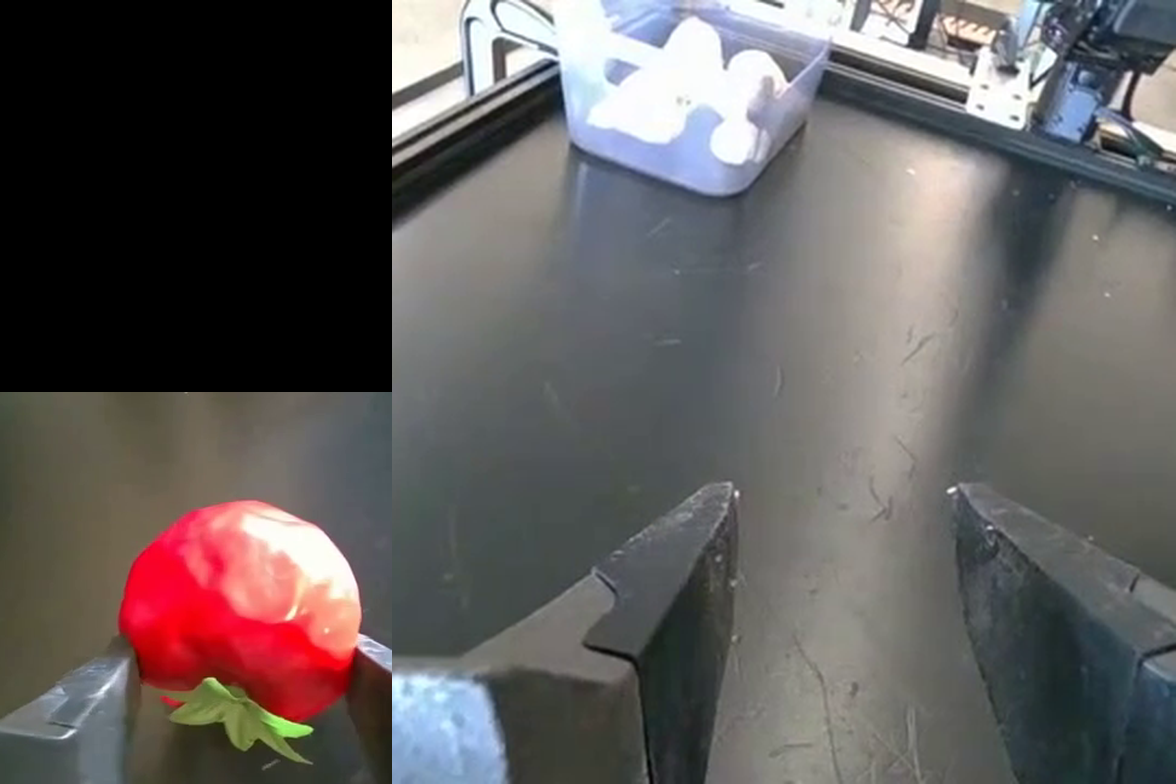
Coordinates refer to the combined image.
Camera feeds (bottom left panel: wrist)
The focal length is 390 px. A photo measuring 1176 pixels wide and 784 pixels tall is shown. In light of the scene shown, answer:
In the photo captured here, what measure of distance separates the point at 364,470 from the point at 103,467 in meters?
0.123

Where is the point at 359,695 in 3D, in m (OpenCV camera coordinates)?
(0.039, 0.025, 0.091)

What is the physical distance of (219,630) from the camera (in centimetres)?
8.4

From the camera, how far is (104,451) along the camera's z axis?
19.6cm

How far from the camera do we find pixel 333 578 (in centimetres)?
8.8

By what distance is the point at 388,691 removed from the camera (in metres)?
0.078

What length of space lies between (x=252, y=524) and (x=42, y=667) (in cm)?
11.3

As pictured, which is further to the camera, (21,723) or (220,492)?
(220,492)

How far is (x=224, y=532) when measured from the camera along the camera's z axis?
8.9 centimetres

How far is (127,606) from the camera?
9.7cm

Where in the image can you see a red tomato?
(242,614)

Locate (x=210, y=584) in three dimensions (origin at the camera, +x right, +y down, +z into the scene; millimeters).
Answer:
(3, -1, 85)

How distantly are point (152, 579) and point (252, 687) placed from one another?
1.33 inches

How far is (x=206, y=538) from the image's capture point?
3.53 inches

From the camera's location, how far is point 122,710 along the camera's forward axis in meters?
0.080

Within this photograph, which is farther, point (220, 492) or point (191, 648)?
point (220, 492)

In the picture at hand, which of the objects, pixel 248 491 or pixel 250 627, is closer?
pixel 250 627

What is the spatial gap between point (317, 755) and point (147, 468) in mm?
144
